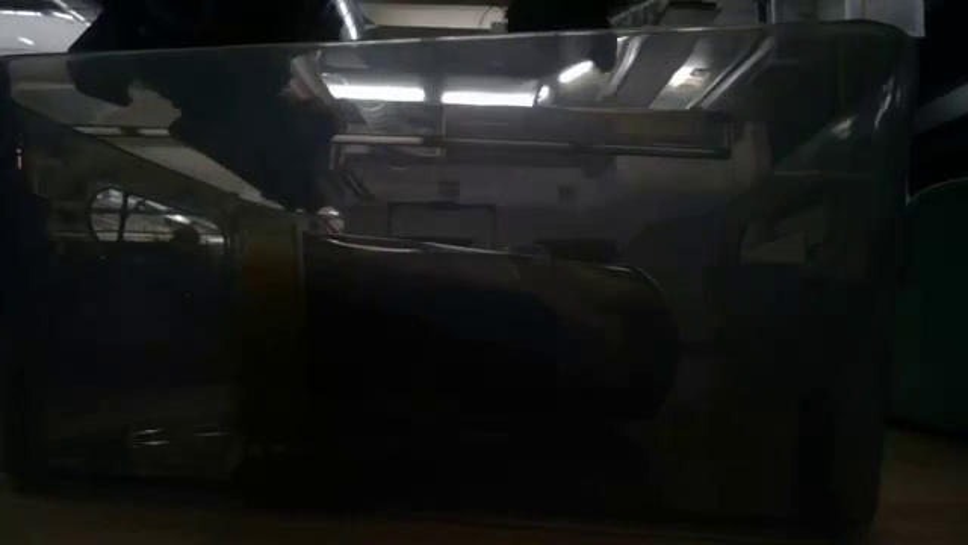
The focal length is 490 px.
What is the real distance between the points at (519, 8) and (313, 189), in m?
0.209
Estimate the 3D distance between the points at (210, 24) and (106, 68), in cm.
7.7
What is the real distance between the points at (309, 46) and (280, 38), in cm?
2.0
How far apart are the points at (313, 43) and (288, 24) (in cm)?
2.6
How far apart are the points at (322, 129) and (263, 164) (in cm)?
11.8
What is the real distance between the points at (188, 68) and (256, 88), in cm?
3.6
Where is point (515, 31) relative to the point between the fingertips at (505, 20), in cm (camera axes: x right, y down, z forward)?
0.7, 0.6, 0.5
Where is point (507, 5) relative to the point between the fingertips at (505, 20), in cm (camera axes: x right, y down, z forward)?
0.1, -0.7, -0.8
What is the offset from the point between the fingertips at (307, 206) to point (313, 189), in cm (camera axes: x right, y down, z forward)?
0.1, -1.2, 0.7
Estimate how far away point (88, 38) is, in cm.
22.7
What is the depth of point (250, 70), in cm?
31.8
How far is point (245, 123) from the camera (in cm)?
29.0
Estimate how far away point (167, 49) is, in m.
0.259
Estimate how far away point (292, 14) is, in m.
0.281
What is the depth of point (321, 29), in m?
0.308
